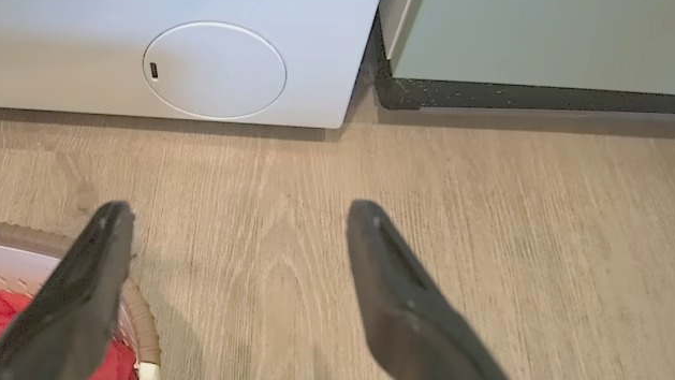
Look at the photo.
ok so the spot at pixel (643, 183) and the spot at pixel (422, 75), which one is further away from the camera in this shot
spot at pixel (643, 183)
What's the camera depth reading for the spot at pixel (307, 283)? Measure in centimeters.
42.9
Quick one: depth of the spot at pixel (105, 71)? Measure in centimeters.
37.7
Find the depth of the spot at pixel (246, 113). Measure in centimeters.
43.8
